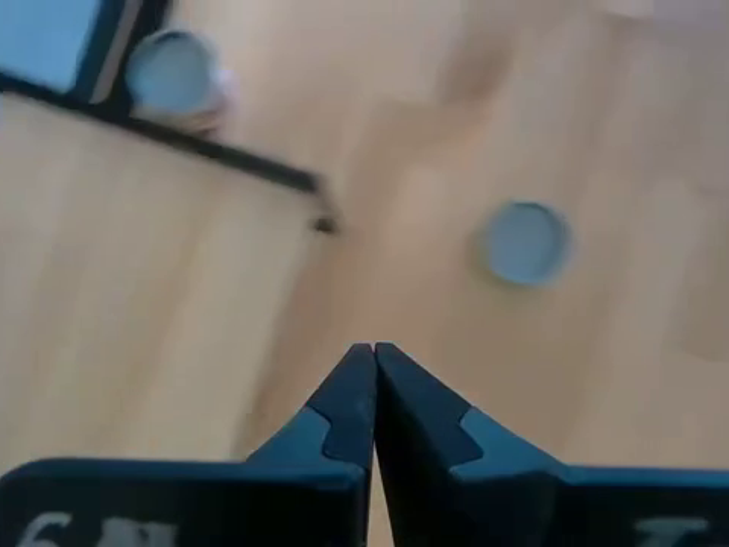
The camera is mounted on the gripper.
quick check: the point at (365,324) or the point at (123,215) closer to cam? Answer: The point at (123,215)
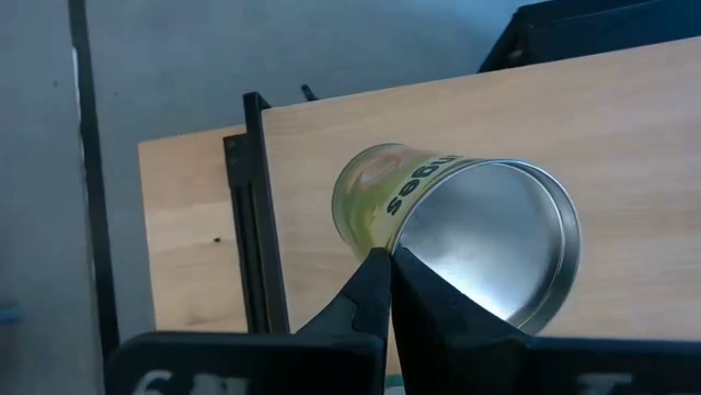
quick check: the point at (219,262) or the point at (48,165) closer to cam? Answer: The point at (219,262)
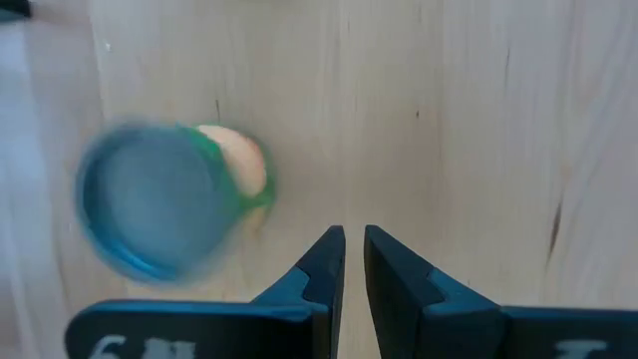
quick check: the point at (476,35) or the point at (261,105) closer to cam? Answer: The point at (476,35)
